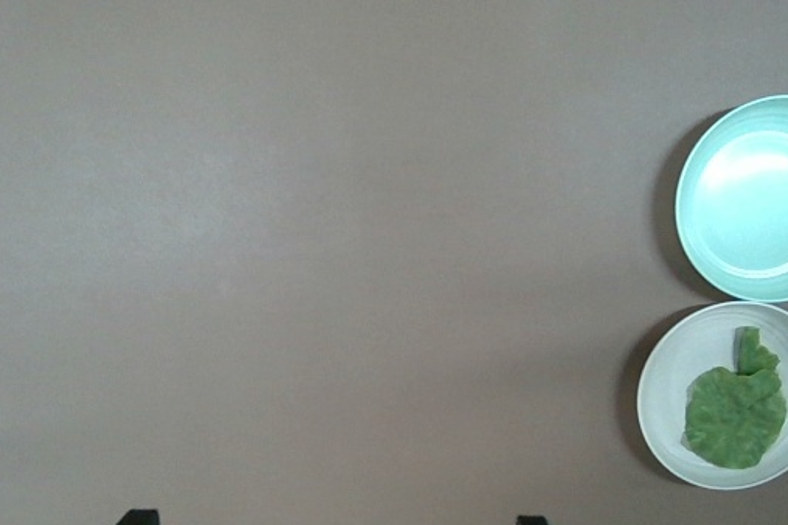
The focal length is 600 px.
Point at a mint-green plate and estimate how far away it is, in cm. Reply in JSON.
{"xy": [773, 185], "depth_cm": 59.6}
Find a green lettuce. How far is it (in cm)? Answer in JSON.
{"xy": [735, 412], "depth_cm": 62.3}
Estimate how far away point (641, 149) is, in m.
0.597
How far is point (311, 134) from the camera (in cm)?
59.5
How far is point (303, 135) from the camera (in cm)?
59.5
